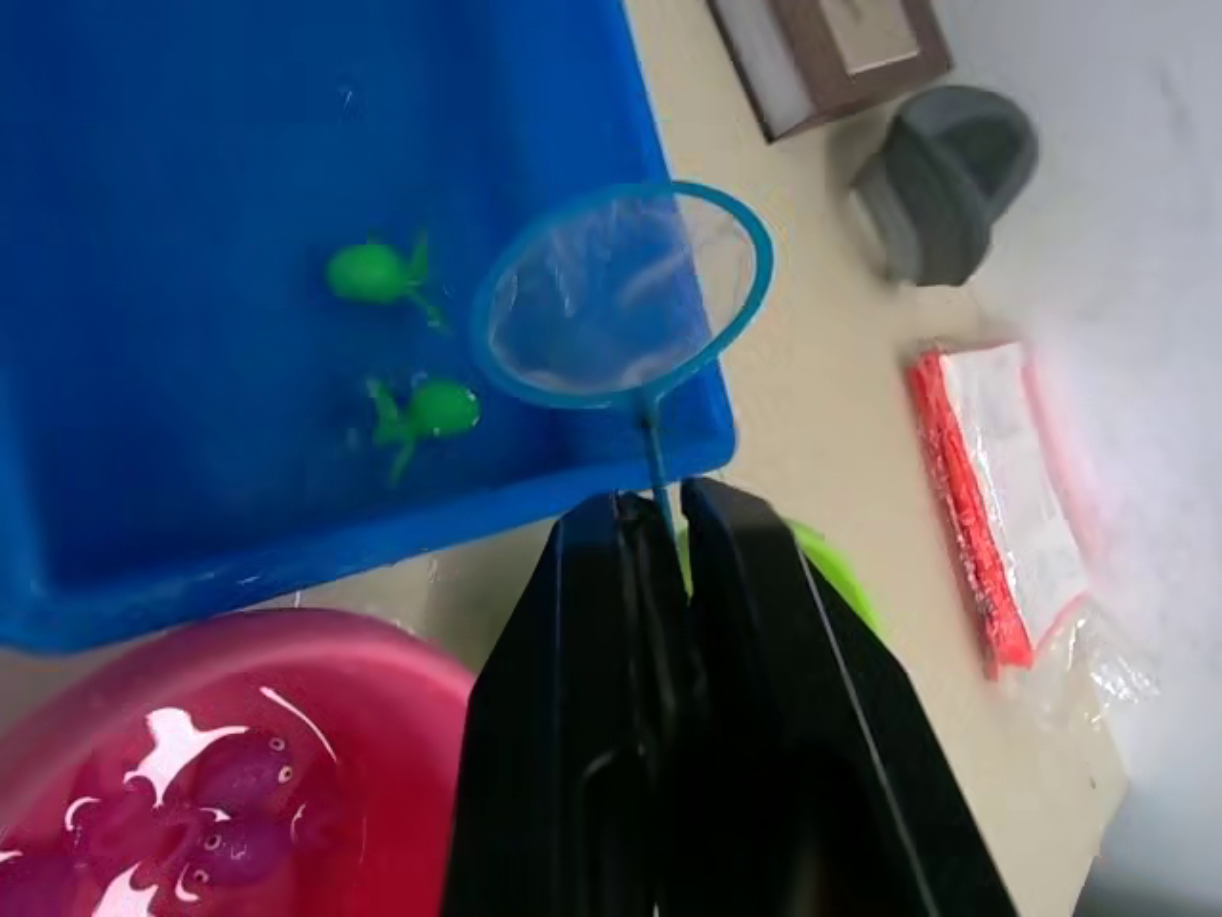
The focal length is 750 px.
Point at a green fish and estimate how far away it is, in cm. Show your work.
Position in the image: (443, 409)
Edges: (374, 432), (478, 421)
Apparent span = sqrt((478 - 374)^2 + (432 - 421)^2) = 105 px
Actual span: about 3.1 cm
Depth = focal length * actual span / apparent span = 750 * 3.1 / 105 = 22.1 cm
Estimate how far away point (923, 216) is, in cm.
45.8
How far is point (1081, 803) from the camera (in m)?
0.510
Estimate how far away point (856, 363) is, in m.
0.433
